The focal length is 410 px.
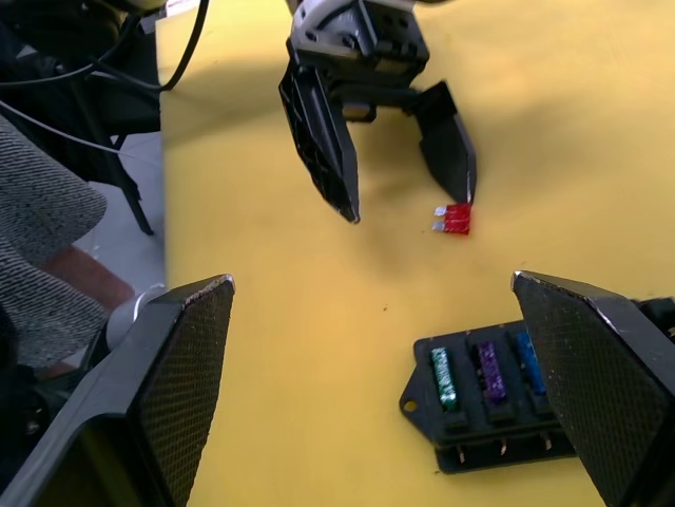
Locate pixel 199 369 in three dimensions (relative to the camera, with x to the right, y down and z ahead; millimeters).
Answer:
(-26, 23, 79)

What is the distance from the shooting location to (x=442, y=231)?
0.220m

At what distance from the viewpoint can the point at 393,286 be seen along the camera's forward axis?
20.9 centimetres

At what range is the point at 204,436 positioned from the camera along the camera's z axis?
0.080 m

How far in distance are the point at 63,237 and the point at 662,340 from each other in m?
0.802

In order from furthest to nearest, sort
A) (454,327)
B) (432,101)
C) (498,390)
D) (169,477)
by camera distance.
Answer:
(432,101)
(454,327)
(498,390)
(169,477)

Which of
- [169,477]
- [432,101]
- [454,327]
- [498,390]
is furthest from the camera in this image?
[432,101]

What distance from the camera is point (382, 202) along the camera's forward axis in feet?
0.786

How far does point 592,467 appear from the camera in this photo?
7.4 centimetres

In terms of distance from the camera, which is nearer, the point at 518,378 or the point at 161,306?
the point at 161,306

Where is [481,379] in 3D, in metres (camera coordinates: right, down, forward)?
(0.051, 0.046, 0.146)

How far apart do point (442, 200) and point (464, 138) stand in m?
0.039

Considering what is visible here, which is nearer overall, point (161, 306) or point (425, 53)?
point (161, 306)

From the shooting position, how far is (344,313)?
20.7 cm

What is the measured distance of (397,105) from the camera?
249 millimetres

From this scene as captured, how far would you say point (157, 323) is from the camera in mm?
70

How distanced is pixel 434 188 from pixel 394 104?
5.7cm

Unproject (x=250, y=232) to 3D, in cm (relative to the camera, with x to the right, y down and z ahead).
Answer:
(-5.2, -1.0, 24.8)

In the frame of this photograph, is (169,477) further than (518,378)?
No

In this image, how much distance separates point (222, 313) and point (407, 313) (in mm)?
121

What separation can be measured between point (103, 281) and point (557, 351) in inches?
35.90

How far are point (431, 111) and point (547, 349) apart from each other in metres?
0.193

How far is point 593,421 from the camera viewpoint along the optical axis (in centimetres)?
7.3
